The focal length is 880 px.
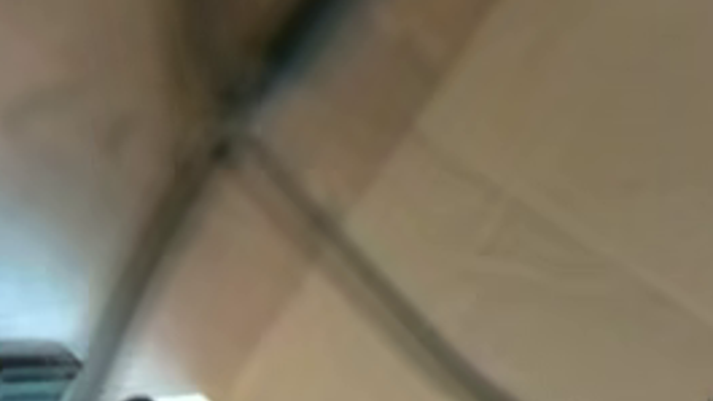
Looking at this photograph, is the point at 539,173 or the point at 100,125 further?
the point at 539,173

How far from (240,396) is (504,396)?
32.3 centimetres

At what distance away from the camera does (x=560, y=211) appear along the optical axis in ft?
3.235

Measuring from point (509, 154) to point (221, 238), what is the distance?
1.190ft

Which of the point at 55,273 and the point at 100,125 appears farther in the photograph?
the point at 55,273

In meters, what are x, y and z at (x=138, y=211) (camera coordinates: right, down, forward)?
(-0.169, 0.007, 0.708)

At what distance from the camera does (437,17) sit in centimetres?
94.5

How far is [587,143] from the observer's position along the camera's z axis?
987 mm

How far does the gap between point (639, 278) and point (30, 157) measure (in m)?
0.643

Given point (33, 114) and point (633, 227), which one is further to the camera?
point (633, 227)

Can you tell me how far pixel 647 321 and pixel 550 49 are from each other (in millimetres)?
334

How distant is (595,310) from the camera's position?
3.126 feet

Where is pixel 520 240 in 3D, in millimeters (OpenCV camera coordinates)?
(190, 46, 998)

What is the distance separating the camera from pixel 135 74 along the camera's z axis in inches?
23.88

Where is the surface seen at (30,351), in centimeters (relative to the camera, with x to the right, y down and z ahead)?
(-24.7, 11.4, 70.4)

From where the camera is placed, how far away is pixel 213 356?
98.8 cm

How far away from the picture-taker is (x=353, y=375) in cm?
104.3

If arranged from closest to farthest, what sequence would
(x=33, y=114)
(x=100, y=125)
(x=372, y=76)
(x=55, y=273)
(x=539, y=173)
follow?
(x=33, y=114) < (x=100, y=125) < (x=55, y=273) < (x=372, y=76) < (x=539, y=173)

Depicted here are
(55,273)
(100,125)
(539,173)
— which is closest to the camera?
(100,125)

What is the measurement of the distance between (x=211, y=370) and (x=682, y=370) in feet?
1.682

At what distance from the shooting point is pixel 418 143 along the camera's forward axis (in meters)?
1.060

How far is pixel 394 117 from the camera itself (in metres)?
1.010

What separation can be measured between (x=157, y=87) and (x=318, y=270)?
48.4 cm
